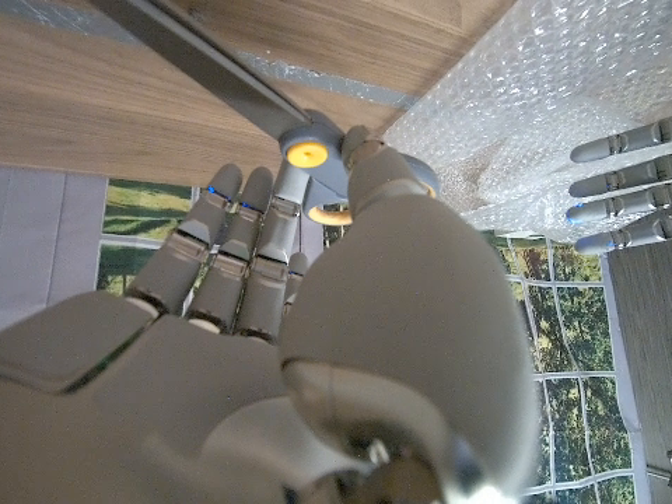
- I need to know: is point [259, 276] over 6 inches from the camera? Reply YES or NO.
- NO
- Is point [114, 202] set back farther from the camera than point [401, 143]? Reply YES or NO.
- YES
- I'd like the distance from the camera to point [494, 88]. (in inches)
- 10.5 inches
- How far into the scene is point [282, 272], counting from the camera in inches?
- 5.2 inches
